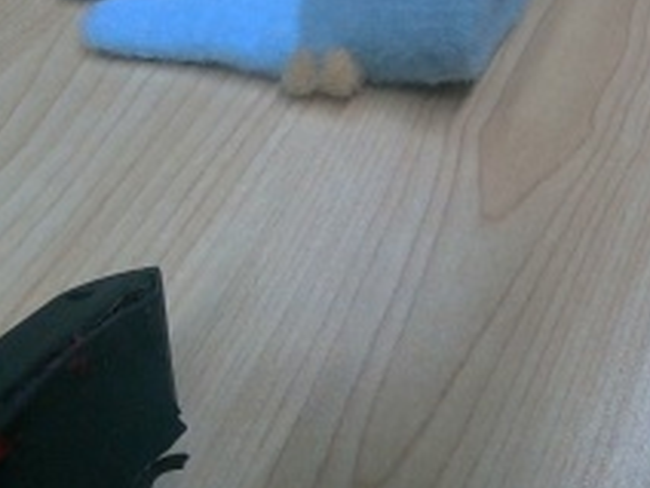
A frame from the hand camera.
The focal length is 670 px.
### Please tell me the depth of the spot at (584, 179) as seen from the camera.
approximately 135 mm

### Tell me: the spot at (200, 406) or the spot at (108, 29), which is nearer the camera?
the spot at (200, 406)

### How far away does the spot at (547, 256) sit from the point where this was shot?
approximately 127 mm

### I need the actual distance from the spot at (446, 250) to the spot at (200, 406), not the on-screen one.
approximately 55 mm

